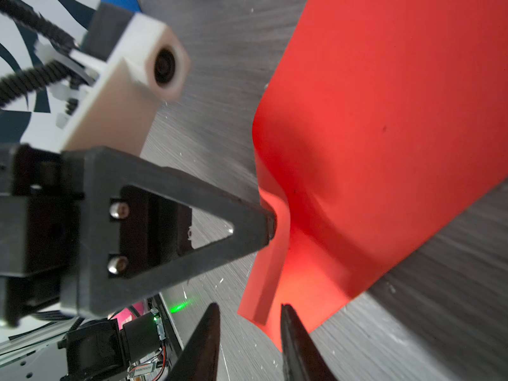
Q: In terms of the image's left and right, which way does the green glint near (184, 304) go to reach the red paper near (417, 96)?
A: right
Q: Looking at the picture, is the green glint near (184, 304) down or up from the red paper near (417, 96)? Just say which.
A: down
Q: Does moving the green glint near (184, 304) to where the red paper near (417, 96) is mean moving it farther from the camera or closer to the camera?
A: closer
